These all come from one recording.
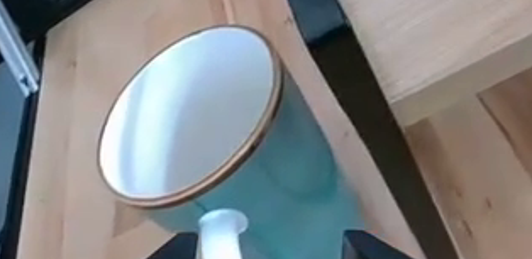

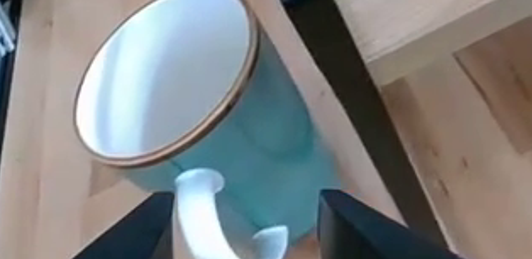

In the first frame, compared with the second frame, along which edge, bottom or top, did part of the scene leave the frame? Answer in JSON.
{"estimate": "bottom"}

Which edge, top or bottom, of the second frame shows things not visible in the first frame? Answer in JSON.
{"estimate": "bottom"}

